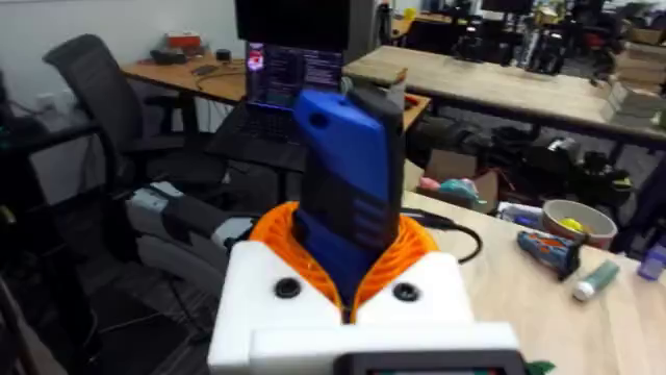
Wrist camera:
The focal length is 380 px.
Query: Camera-to-pixel (271, 120) range? Roughly is fine.
Result: 1.2 m.
Query: Camera-to-pixel (316, 70) range? Roughly is fine.
Result: 1.1 m.
Query: Camera-to-pixel (83, 273) range? Roughly is fine.
Result: 1.8 m.
Query: Camera-to-pixel (488, 153) range? Roughly is fine.
Result: 2.8 m.
Query: Camera-to-pixel (27, 20) range? Roughly is fine.
Result: 1.7 m.
